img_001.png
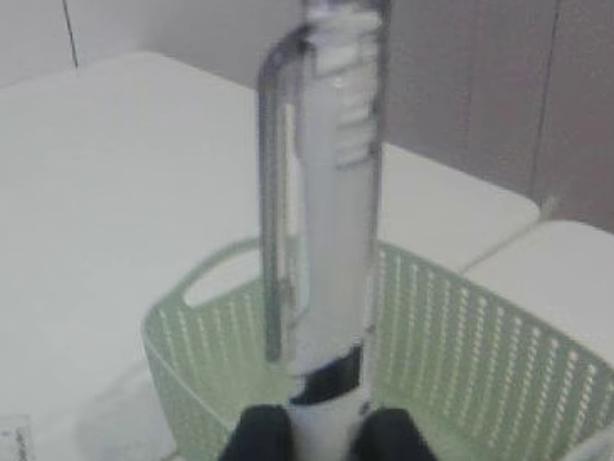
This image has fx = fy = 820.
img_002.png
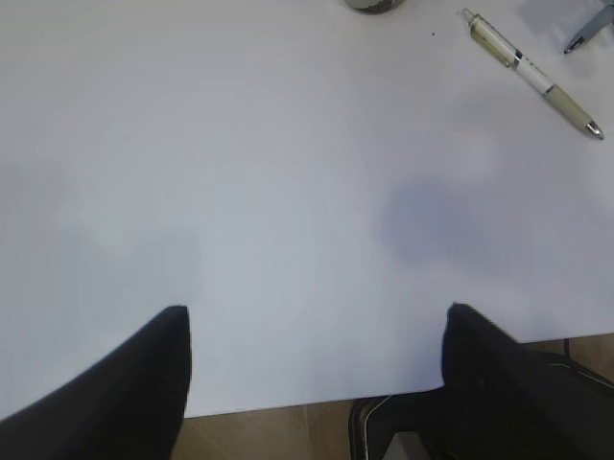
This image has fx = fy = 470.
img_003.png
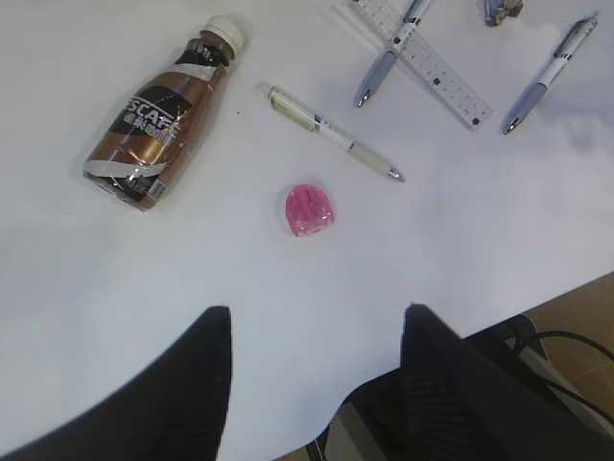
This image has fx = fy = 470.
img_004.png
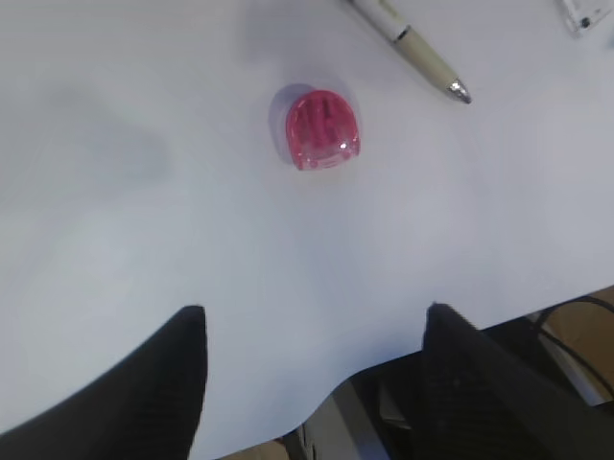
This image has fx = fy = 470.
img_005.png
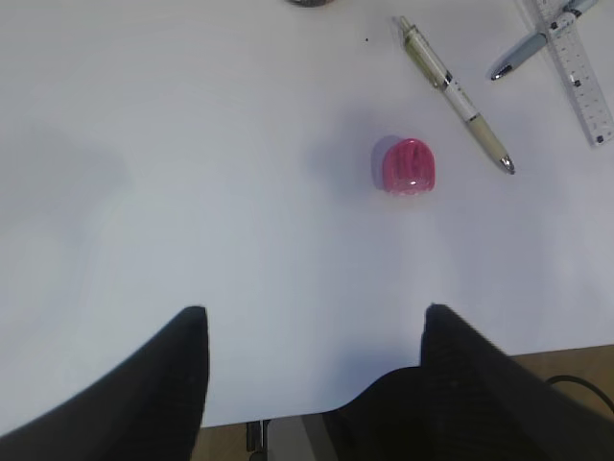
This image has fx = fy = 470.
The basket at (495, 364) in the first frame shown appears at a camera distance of 0.42 m.
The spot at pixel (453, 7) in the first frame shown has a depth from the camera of 1.42 m.
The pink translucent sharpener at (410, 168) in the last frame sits 0.35 m from the camera.
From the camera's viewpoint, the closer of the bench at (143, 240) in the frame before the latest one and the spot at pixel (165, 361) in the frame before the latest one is the spot at pixel (165, 361) in the frame before the latest one.
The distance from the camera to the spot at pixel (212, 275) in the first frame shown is 0.60 m.
